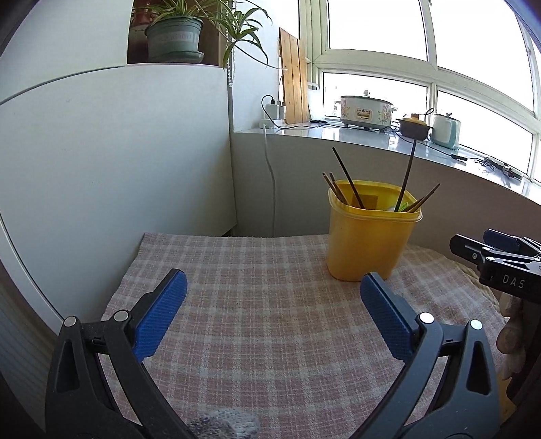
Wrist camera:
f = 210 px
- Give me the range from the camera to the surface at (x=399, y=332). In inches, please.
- Roughly 2.4 in.
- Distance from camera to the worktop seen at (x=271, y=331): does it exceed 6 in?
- Yes.
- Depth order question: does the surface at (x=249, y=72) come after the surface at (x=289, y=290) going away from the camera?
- Yes.
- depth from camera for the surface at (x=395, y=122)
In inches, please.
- Roughly 34.7 in.
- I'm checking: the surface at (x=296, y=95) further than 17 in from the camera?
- Yes.
